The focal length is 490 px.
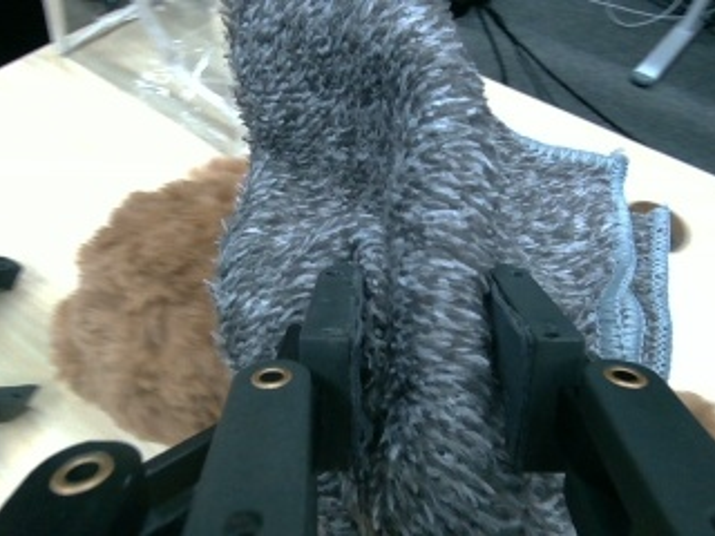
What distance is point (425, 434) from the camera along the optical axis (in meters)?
0.086

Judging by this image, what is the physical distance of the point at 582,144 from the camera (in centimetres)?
40.2

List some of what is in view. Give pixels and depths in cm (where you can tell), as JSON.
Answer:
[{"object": "brown bear", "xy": [146, 324], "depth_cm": 22.7}, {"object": "sock", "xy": [387, 168]}]

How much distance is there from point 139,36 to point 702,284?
53.7 centimetres

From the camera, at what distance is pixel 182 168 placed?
384 mm

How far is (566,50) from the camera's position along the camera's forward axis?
5.119 feet

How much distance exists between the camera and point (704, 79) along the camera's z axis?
58.01 inches

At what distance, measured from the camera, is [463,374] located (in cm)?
8.7

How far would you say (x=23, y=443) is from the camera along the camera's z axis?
0.269 metres

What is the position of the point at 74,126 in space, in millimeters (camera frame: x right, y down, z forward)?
(-234, -118, 411)

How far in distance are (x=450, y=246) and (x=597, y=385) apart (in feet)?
0.127

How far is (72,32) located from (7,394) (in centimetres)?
37.5

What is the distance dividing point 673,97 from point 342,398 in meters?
1.749

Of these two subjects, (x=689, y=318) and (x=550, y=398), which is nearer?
(x=550, y=398)

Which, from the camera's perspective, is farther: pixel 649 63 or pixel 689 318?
pixel 649 63

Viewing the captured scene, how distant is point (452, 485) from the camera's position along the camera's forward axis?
0.275 feet

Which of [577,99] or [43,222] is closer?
[43,222]

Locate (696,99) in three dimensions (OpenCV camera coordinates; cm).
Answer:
(102.8, -51.3, 141.9)
